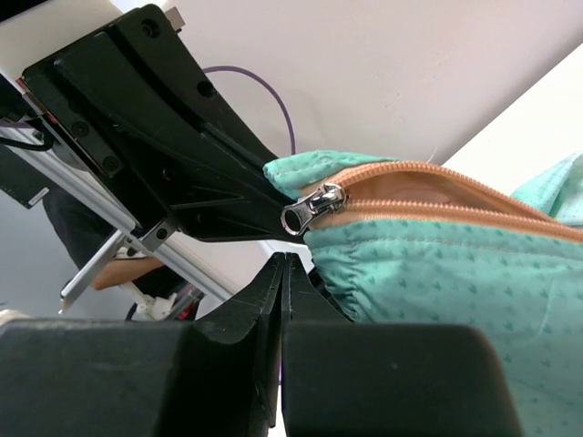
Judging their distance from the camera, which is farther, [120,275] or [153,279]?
[153,279]

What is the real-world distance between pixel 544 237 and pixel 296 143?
0.576 metres

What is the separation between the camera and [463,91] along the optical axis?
66.3 cm

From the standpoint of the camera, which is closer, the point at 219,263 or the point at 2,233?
the point at 219,263

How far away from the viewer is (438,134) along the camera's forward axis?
2.266ft

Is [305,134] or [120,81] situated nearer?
[120,81]

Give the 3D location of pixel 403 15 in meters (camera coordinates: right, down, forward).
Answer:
(0.177, -0.342, 0.605)

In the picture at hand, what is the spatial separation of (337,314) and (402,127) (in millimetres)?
652

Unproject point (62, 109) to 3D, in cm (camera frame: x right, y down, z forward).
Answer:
(-9.7, -4.4, 14.5)

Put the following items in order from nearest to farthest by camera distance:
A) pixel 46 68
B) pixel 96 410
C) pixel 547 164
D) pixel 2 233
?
pixel 96 410 → pixel 46 68 → pixel 547 164 → pixel 2 233

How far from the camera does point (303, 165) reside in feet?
0.434

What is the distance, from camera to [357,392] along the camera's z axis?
30mm

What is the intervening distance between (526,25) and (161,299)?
124.8 cm

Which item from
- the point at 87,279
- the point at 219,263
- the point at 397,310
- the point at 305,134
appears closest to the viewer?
the point at 397,310

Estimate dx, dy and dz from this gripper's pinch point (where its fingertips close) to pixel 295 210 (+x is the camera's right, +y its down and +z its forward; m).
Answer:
(0.004, -0.021, -0.017)

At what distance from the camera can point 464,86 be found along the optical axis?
660 mm

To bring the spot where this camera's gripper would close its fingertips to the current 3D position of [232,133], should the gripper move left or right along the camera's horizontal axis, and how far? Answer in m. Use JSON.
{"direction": "left", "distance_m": 0.023}

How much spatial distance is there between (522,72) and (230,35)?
53.6 centimetres

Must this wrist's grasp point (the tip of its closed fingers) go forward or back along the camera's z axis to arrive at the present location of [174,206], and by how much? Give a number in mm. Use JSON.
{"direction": "forward", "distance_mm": 24}

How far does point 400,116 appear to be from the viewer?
67.0 cm

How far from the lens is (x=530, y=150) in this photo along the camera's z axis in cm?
53.7

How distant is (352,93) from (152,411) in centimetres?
67.0

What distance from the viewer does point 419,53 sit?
2.070 ft

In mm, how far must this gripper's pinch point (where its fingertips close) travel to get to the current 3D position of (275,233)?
16

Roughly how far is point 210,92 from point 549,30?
73.9 centimetres

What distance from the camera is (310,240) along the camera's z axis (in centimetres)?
13.2

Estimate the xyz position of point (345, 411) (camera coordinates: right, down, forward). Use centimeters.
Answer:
(0.4, 1.6, 2.9)
